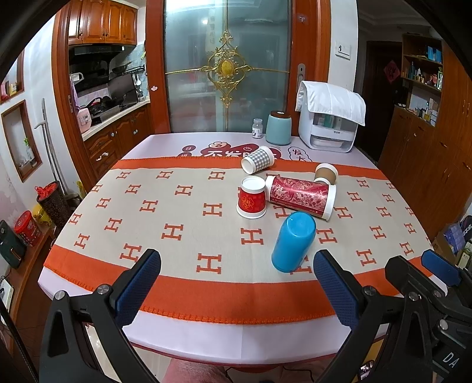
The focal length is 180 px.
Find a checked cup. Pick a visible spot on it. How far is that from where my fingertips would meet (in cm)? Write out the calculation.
Where the fingertips would meet: at (234, 246), depth ≈ 13.1 cm
Checked cup: at (258, 159), depth ≈ 53.5 cm
Forward = object depth − fingertip depth = 53.5 − 13.1 = 40.4 cm
Right of the fingertips ≈ 7.2 cm
Down from the fingertips ≈ -15.6 cm
Total distance = √(forward² + right² + down²) = √(40.4² + 7.2² + (-15.6)²) = 43.9 cm
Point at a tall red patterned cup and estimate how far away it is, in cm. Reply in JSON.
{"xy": [301, 197], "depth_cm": 39.3}
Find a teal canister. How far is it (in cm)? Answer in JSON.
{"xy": [278, 129], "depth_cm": 70.3}
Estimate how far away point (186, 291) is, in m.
0.28
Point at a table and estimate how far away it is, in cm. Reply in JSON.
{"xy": [165, 141], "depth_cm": 79.0}
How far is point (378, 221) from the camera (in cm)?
40.1
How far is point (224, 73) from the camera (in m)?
0.70
